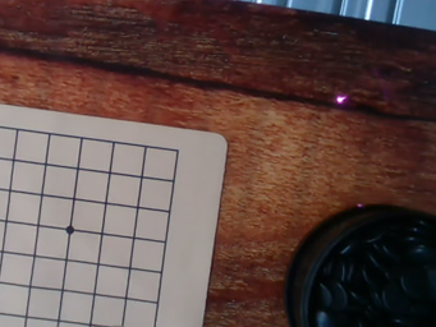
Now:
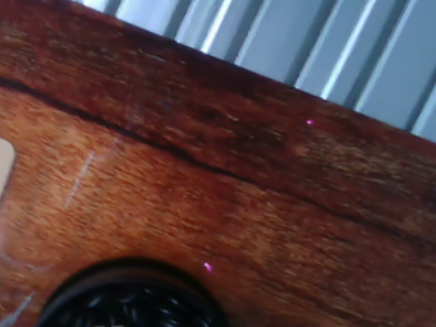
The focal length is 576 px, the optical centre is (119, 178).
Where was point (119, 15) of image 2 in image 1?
[290, 5]
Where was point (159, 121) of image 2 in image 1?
[345, 87]
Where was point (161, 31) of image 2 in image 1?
[328, 9]
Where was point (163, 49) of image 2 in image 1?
[333, 24]
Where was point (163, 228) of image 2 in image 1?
[370, 178]
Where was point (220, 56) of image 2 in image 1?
[382, 20]
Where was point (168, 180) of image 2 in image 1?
[364, 136]
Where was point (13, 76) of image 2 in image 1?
[211, 77]
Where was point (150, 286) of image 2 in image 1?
[393, 220]
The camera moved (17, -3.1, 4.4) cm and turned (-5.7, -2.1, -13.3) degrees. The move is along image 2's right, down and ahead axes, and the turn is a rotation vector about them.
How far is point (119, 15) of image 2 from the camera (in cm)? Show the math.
Same point in image 1: (290, 5)
Lens distortion: small
Corrected for the turn = (290, 5) rotated by (5.7, 2.1, 13.3) degrees = (363, -13)
Shift in x = 363 - 119 = 244 px
Pixels from centre = 363 - 119 = 244 px
Depth = (focal length * move right - pixels from centre * move ahead) / shift = (576 * 17 - 244 * 4.4) / 244 = (9792 - 1073.6) / 244 = 8718.4 / 244 = 35.7 cm
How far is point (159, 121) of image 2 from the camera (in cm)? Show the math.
Same point in image 1: (345, 87)
Lens distortion: small
Corrected for the turn = (345, 87) rotated by (5.7, 2.1, 13.3) degrees = (396, 85)
Shift in x = 396 - 159 = 237 px
Pixels from centre = 396 - 119 = 277 px
Depth = (focal length * move right - pixels from centre * move ahead) / shift = (576 * 17 - 277 * 4.4) / 237 = (9792 - 1218.8) / 237 = 8573.2 / 237 = 36.2 cm
